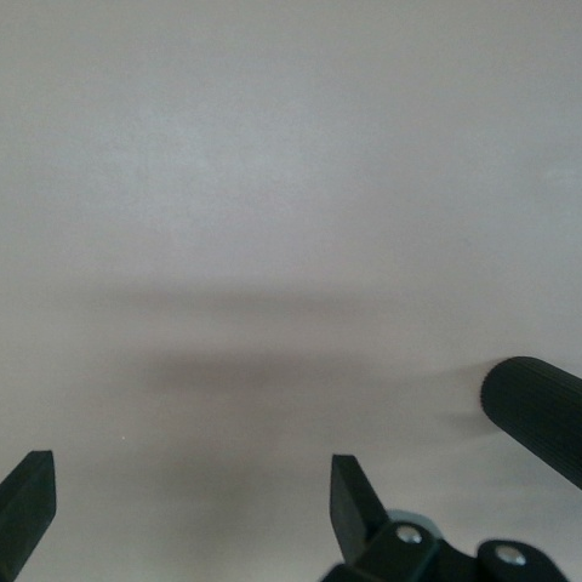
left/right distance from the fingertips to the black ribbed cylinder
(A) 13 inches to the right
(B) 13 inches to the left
(A)

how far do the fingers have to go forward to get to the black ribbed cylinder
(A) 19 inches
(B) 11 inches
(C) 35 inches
(B)

